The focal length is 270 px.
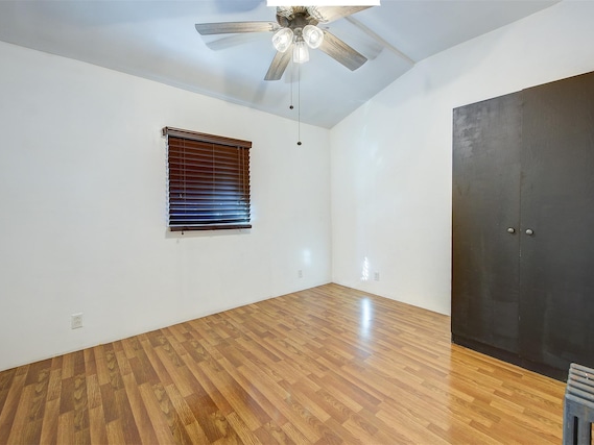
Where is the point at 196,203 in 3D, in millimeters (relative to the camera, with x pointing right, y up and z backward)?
(-1096, 205, -2880)

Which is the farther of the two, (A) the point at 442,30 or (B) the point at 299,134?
(B) the point at 299,134

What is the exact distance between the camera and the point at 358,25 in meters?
2.32

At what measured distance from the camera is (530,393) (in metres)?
1.72

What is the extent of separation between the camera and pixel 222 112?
3089 millimetres

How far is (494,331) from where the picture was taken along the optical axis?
2114 mm

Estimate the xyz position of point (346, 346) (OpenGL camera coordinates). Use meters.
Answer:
(0.43, -1.08, -2.33)

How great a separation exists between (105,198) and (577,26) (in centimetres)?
411

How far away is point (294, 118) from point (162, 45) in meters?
1.85

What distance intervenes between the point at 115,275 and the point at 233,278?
1.22m

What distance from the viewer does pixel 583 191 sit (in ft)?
5.66

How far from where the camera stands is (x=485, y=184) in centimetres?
211

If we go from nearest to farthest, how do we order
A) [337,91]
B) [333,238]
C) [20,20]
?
[20,20], [337,91], [333,238]

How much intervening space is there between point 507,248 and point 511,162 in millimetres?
648

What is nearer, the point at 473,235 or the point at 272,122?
the point at 473,235

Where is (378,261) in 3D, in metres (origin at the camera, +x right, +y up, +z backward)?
(1.11, -0.53, -3.65)

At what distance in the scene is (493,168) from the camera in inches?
81.7

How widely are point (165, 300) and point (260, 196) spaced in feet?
5.30

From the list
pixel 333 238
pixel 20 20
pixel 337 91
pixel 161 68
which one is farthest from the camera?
pixel 333 238

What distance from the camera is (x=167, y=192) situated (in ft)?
8.92

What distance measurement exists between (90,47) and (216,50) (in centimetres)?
100

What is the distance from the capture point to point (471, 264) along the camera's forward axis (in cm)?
223
